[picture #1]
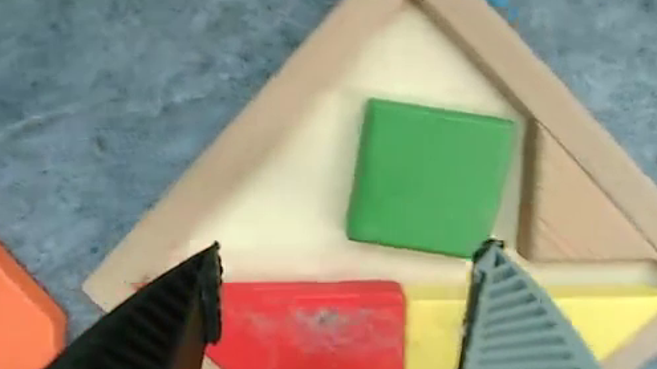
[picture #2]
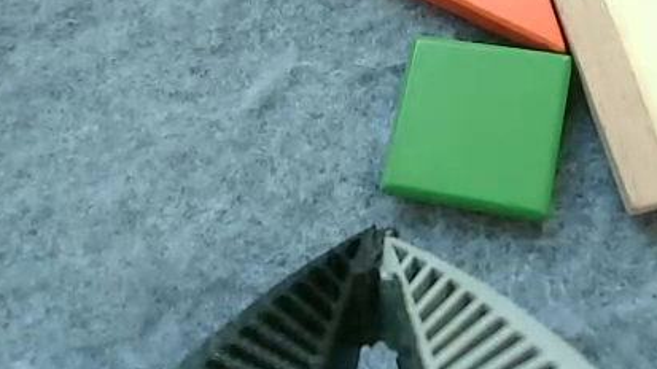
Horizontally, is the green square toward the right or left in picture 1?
right
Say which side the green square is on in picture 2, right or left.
right
